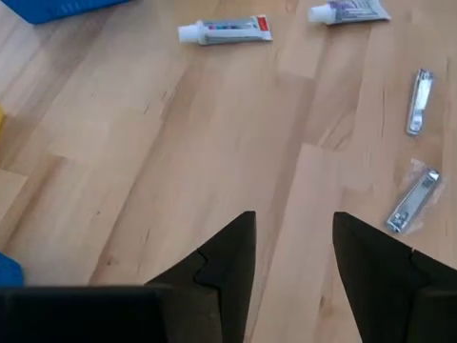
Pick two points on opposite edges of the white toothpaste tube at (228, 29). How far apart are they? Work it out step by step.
Actual size ≈ 10.0 cm
Opposite edges: (178, 33), (268, 27)
Size in pixels = √((268 − 178)² + (33 − 27)²) = 90 px
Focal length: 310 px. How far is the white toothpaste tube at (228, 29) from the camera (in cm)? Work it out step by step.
Distance = focal length × actual size / size in pixels = 310 × 10.0 / 90 = 34.4 cm
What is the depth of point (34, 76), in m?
0.316
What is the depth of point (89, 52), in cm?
33.1
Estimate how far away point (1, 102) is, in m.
0.302
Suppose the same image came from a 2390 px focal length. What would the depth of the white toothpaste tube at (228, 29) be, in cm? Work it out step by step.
Distance = focal length × actual size / size in pixels = 2390 × 10.0 / 90 = 265.6 cm
